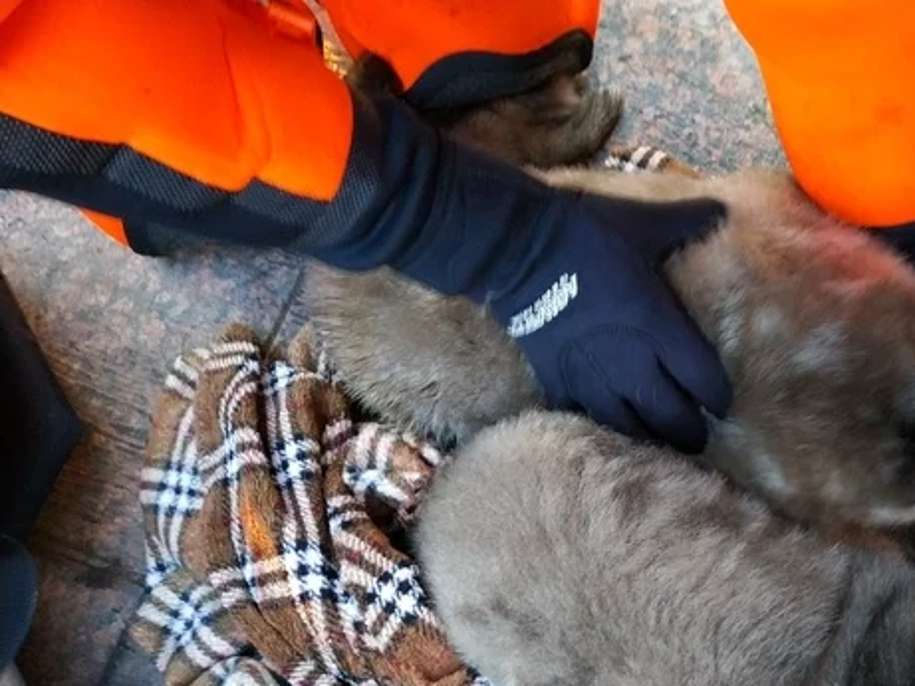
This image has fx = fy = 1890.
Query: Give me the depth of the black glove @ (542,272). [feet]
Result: 3.9 ft
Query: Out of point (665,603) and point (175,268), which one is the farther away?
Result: point (175,268)
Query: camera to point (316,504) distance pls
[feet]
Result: 4.3 ft
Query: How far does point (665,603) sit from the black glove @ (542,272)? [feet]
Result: 0.7 ft
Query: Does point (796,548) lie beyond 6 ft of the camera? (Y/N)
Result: N
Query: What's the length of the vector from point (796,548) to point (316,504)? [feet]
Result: 1.1 ft
